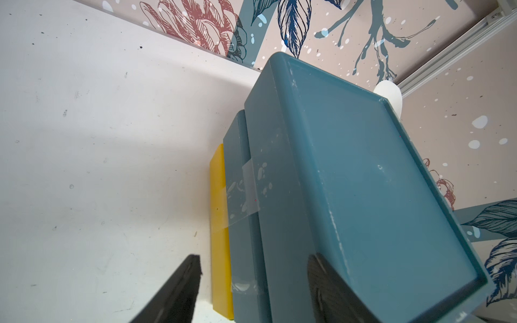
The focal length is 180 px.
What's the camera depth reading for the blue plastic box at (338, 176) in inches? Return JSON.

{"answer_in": 5.0}

